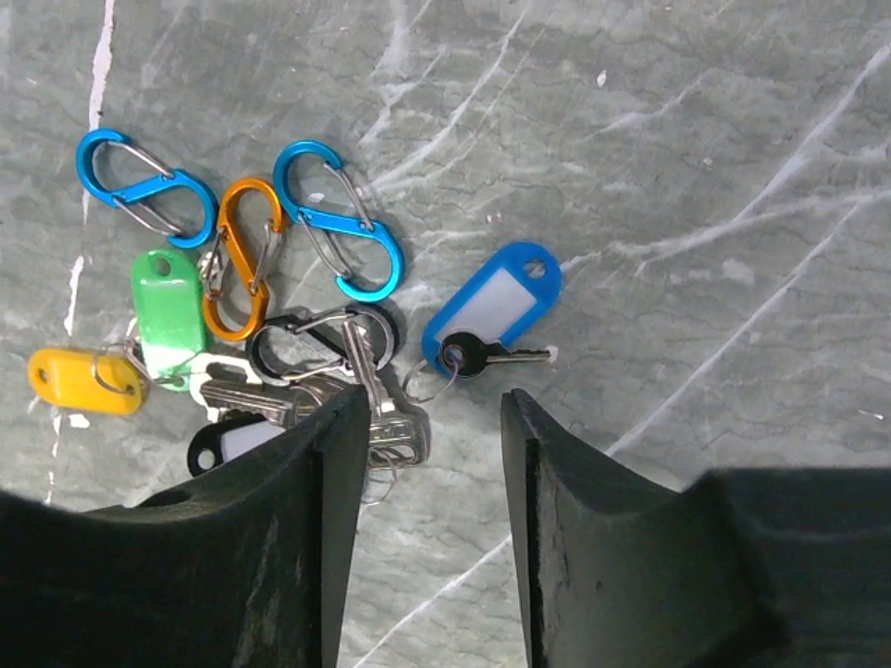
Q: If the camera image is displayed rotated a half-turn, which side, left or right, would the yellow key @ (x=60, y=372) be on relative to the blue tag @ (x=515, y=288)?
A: Right
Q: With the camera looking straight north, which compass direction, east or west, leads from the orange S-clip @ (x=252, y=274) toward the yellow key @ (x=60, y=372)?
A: West
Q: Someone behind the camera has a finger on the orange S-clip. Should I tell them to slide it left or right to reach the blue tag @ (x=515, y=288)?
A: Right
